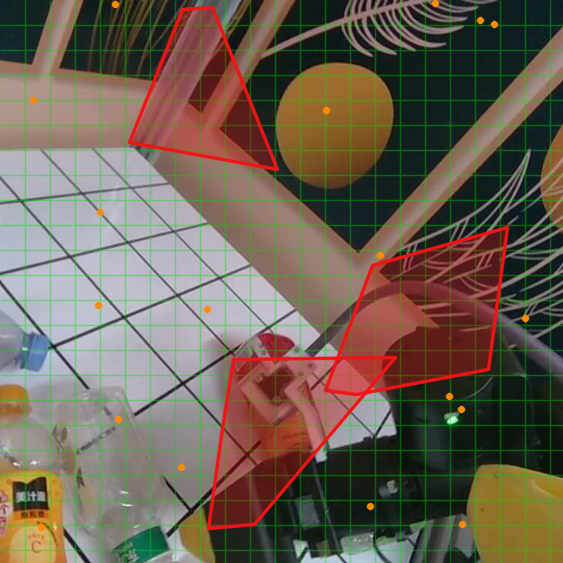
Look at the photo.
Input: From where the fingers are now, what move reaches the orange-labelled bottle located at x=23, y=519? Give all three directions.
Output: 11.9 cm left, 17.8 cm down and 14.3 cm forward
